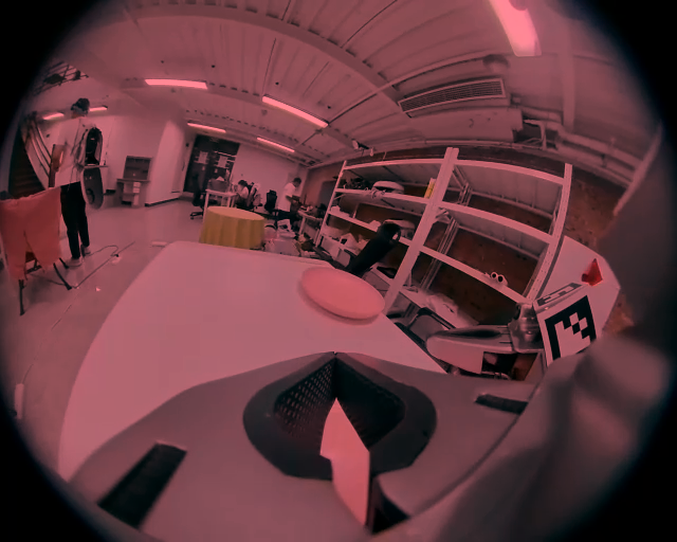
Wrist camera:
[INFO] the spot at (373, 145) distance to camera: 2.87 metres
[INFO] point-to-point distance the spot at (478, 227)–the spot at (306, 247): 2.42 metres
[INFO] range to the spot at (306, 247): 2.73 metres
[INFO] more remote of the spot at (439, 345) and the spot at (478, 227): The spot at (478, 227)
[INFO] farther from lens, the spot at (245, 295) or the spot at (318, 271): The spot at (318, 271)
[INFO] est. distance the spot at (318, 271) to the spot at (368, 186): 2.05 metres
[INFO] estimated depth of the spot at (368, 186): 2.12 metres
